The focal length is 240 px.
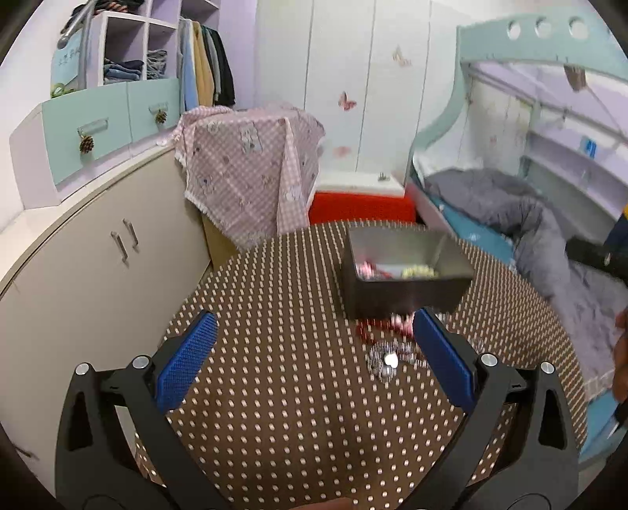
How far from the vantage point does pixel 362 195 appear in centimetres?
140.5

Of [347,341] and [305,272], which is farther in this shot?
[305,272]

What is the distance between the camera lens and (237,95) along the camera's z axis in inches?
49.97

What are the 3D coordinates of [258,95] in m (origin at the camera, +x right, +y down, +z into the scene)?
(-0.372, -0.960, 1.345)

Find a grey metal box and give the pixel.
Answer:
(404,271)

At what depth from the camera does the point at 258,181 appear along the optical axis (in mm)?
933

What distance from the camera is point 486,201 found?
105.4 centimetres

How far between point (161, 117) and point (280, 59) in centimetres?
90.2

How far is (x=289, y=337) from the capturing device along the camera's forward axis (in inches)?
9.27

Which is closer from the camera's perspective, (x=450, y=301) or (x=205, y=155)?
(x=450, y=301)

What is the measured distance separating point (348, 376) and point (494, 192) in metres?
1.406

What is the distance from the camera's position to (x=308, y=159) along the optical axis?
4.192 feet

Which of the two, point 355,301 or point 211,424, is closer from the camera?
point 211,424

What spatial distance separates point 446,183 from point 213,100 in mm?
1388

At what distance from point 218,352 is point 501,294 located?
1.283 ft

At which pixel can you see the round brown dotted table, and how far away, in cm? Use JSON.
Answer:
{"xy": [275, 353], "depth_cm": 21.8}

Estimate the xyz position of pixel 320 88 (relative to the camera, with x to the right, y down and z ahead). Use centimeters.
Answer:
(3.2, -98.9, 133.8)

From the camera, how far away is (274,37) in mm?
1109

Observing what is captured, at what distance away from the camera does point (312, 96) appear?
1367 millimetres
